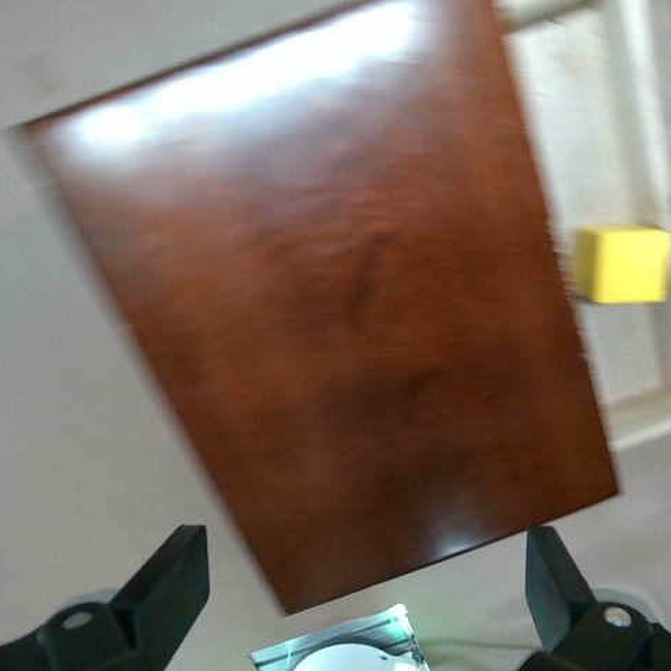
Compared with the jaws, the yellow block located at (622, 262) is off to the right.
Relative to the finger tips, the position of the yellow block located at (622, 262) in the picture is higher.
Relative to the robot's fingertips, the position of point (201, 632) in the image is lower.
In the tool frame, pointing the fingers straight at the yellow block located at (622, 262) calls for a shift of 21 cm to the right and 11 cm up.
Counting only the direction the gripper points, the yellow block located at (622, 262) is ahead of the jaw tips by 33 cm.
